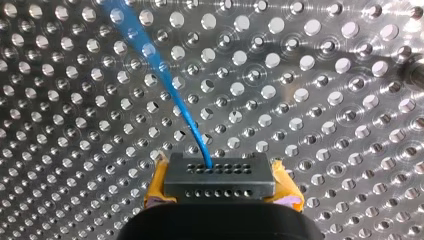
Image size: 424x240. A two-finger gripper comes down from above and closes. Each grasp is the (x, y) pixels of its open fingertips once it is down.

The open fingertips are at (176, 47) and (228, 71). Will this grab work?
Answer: No

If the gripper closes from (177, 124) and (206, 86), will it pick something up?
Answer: Yes

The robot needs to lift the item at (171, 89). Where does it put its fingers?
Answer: [[147, 78], [231, 133]]

